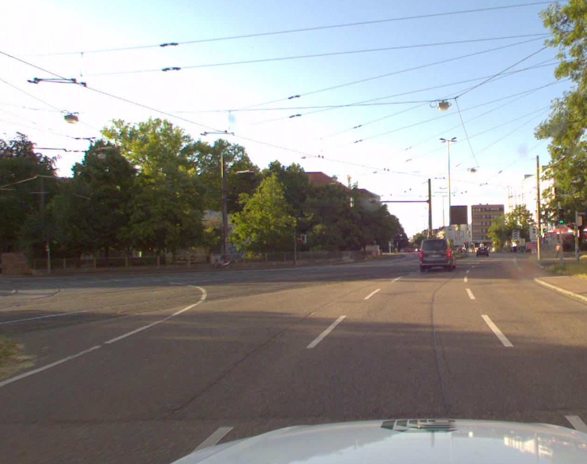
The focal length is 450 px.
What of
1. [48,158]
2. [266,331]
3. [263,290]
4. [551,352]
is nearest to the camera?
[551,352]

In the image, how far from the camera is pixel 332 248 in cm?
6003

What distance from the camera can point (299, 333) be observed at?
26.4 ft

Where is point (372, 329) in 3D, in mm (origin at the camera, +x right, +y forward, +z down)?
(1462, 8105, 1740)

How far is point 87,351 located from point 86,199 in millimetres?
37002

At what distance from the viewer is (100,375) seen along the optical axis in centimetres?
629

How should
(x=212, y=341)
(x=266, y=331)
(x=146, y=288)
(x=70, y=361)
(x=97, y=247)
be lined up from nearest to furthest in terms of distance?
(x=70, y=361), (x=212, y=341), (x=266, y=331), (x=146, y=288), (x=97, y=247)

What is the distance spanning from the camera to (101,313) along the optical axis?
39.8 ft

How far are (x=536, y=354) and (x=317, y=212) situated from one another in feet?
187

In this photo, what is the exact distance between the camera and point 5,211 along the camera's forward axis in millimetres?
47637

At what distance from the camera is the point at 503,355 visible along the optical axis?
5.64 m

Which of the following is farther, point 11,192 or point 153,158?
point 153,158

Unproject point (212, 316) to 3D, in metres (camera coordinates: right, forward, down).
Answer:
(-1.60, 10.72, 1.84)

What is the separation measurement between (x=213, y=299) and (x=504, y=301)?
8.21m

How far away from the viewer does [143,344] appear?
26.3 feet

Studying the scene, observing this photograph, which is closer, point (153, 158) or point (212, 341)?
point (212, 341)

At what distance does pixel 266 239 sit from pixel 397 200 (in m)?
13.6

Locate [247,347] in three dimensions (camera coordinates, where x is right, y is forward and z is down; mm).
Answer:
(-611, 7290, 1734)

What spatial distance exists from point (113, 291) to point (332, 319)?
1284 cm

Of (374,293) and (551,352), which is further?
(374,293)

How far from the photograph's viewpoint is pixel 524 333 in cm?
679

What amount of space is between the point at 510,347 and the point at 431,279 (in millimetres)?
12761

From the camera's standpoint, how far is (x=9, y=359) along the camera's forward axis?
24.8ft
